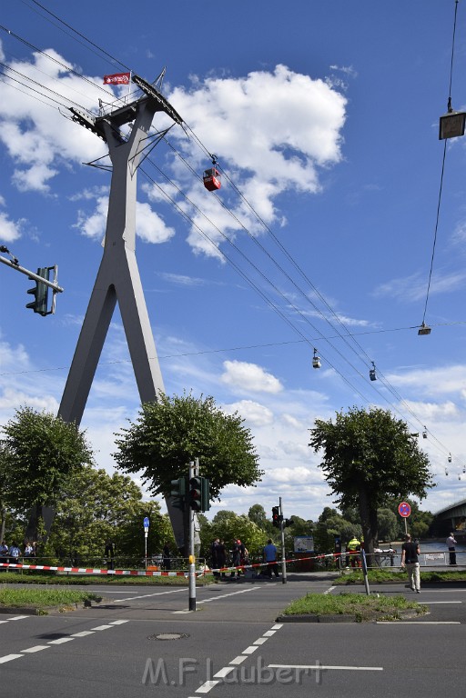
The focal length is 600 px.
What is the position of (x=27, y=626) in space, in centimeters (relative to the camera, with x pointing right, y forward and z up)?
(-407, 1186, -552)

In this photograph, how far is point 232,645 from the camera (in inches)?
378

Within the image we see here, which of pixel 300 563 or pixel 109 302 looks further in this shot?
pixel 109 302

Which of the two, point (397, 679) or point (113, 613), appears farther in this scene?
point (113, 613)

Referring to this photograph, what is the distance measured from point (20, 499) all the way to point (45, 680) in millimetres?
25455

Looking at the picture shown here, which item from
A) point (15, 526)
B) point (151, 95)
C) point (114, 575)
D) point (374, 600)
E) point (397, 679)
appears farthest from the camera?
point (15, 526)

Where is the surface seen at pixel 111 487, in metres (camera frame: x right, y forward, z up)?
(-10.07, 49.56, -11.51)

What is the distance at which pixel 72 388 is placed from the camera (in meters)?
37.1

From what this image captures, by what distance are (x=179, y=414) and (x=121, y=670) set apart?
20.2m

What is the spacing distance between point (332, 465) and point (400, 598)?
48.7ft

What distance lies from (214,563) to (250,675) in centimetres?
2061

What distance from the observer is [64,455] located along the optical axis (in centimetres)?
3206

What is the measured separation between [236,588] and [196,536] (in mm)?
5463

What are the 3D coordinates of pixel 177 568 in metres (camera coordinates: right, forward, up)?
(-2.59, 27.67, -10.17)

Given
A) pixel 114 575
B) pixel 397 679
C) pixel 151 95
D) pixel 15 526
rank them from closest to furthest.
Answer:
pixel 397 679
pixel 114 575
pixel 151 95
pixel 15 526

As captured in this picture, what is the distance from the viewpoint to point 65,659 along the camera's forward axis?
28.6ft

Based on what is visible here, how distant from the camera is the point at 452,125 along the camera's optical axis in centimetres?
1138

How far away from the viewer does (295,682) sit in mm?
7168

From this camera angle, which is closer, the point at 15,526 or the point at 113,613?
the point at 113,613

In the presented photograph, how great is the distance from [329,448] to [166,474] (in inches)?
302

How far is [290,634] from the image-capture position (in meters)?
10.4

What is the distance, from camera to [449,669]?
24.6ft

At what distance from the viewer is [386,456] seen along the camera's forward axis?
88.8ft
